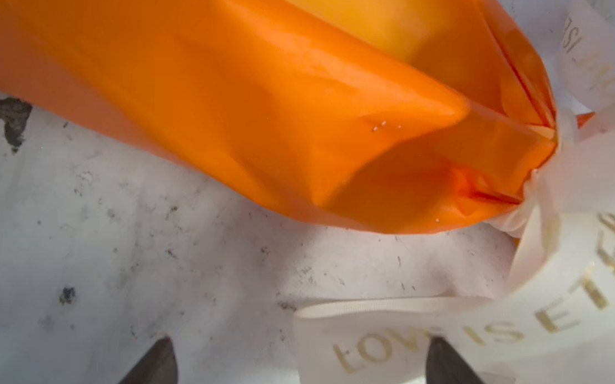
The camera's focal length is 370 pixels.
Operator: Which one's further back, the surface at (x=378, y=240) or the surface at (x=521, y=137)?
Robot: surface at (x=378, y=240)
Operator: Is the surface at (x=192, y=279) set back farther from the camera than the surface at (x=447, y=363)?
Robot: yes
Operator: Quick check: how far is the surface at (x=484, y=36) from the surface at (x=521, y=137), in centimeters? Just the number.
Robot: 3.6
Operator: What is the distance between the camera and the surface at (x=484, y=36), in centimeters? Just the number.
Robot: 12.8
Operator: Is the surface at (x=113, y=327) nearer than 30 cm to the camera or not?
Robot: yes
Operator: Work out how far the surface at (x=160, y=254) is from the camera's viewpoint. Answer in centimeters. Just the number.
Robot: 15.3
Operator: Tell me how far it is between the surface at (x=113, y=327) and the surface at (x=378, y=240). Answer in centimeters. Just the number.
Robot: 10.9
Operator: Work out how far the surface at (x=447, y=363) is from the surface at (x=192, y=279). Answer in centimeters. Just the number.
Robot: 10.1
